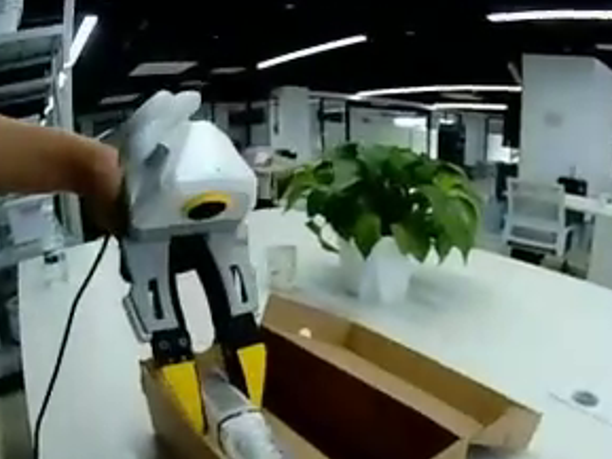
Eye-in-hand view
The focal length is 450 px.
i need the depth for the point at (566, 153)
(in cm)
486.5cm or so.
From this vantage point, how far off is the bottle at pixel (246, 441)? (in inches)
It's about 8.5in away.
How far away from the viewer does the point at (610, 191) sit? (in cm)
The camera is 456.3cm from the point at (610, 191).
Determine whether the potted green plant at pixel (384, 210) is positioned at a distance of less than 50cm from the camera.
no
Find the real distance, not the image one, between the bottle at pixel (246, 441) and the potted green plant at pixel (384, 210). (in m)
They're about 0.589m apart.
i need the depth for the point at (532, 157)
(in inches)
The point at (532, 157) sits about 201.3in away.
